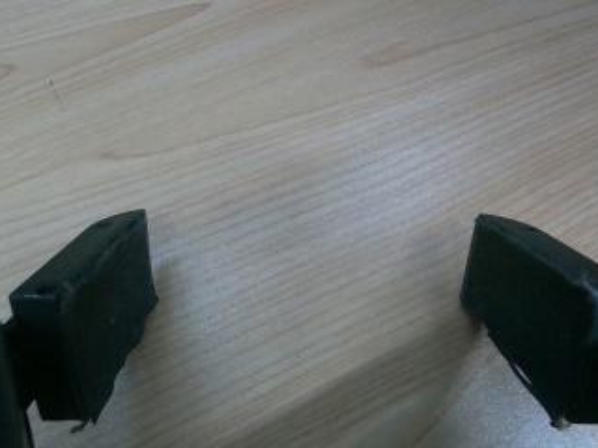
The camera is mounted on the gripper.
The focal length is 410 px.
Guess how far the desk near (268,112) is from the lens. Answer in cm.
Approximately 14.9 cm.
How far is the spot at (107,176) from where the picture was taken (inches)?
The depth is 5.2 in.
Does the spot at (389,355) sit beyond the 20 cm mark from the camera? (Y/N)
N
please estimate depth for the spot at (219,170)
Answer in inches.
The camera is 5.4 in from the spot at (219,170).
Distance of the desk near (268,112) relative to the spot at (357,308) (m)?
~0.077 m
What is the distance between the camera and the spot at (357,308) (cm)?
Approximately 12.2 cm.
